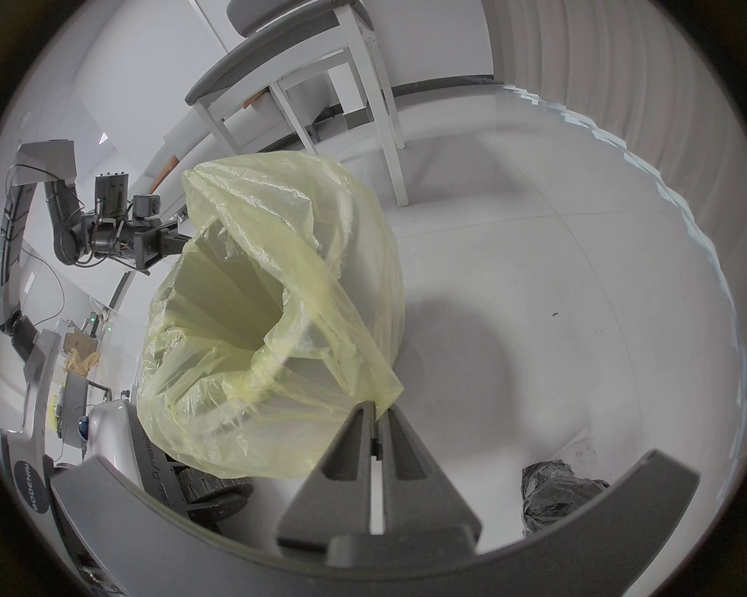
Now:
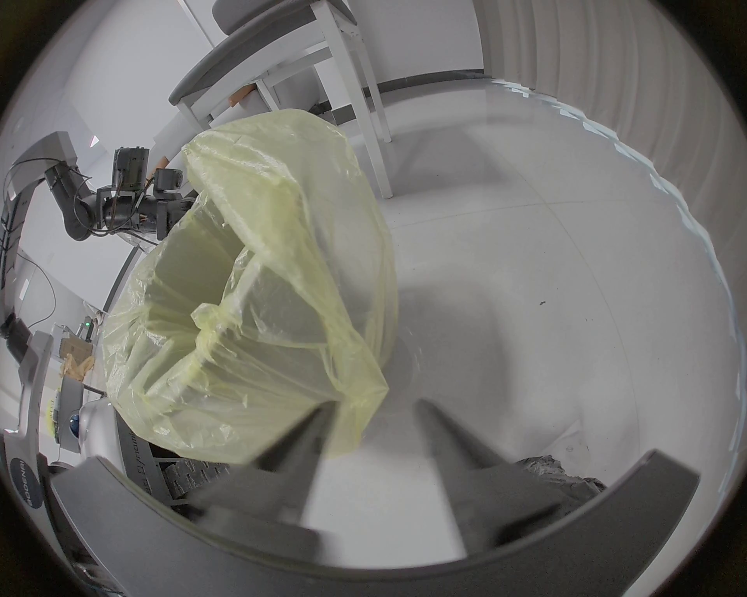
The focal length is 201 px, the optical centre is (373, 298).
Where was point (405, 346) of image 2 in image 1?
[422, 354]
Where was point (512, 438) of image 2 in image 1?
[524, 443]
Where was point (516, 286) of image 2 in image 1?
[529, 297]
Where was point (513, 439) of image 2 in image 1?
[525, 444]
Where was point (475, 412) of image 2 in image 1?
[489, 418]
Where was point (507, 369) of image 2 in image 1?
[519, 377]
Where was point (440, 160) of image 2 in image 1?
[454, 168]
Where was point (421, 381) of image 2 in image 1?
[437, 388]
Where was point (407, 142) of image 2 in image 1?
[420, 149]
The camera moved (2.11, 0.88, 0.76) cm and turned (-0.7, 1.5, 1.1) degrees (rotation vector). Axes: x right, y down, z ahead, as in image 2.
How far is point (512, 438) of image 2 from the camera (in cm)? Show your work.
Match in image 1: (524, 443)
Lens distortion: too large to triangulate
Depth ≈ 18.4 cm
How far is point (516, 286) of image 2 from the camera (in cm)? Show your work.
Match in image 1: (529, 297)
Lens distortion: too large to triangulate
Depth ≈ 26.8 cm
